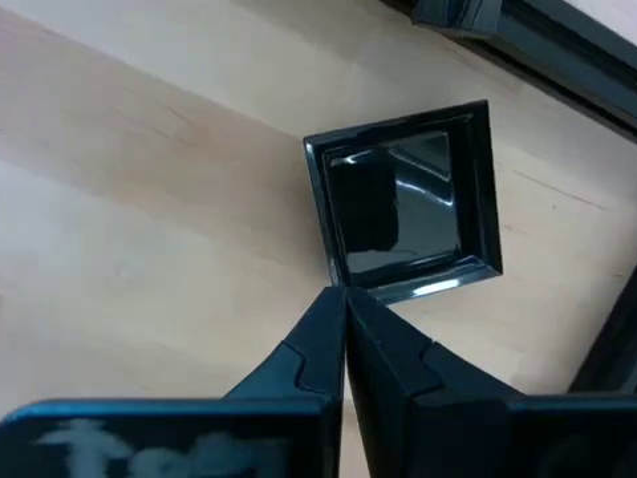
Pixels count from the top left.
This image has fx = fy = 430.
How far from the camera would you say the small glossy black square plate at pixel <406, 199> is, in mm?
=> about 157 mm
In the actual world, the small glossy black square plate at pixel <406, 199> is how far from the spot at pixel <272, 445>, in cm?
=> about 13.2 cm
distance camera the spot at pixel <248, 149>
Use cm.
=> about 14.6 cm
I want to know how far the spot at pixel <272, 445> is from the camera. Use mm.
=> about 34 mm
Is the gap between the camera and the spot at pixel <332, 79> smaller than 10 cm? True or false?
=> false
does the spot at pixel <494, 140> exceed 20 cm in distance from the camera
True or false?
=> false
